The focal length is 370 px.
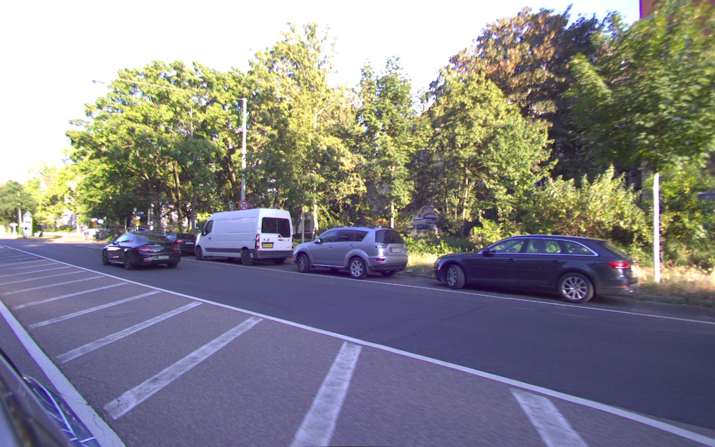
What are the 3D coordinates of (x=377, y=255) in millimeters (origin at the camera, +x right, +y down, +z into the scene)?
(778, 976, 11267)

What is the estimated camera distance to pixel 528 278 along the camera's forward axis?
8.47 metres

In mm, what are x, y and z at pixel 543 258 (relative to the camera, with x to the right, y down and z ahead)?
(4289, 794, 8343)

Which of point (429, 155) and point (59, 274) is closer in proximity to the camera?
point (59, 274)

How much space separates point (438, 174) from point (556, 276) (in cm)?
1515

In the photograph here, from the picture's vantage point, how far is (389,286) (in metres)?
10.9

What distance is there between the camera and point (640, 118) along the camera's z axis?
8517 millimetres

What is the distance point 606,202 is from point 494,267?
260 inches

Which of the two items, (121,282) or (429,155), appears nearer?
(121,282)

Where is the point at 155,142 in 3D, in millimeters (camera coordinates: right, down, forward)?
(-13065, -5112, 24636)

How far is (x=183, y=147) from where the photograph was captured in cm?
2244

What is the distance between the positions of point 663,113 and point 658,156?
3.89 ft

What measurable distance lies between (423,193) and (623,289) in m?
14.4

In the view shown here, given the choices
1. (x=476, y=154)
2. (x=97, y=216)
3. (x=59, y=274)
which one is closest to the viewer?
(x=59, y=274)

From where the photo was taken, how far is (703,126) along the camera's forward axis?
786cm

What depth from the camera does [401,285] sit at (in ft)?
36.1

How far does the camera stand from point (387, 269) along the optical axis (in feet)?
37.4

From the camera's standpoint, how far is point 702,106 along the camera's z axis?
7797 millimetres

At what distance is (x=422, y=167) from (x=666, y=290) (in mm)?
13323

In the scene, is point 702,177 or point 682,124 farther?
point 702,177

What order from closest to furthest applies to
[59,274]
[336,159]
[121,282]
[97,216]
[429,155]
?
[121,282]
[59,274]
[336,159]
[429,155]
[97,216]

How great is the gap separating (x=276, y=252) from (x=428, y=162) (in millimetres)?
9311

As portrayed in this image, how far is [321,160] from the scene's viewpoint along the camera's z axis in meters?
18.9
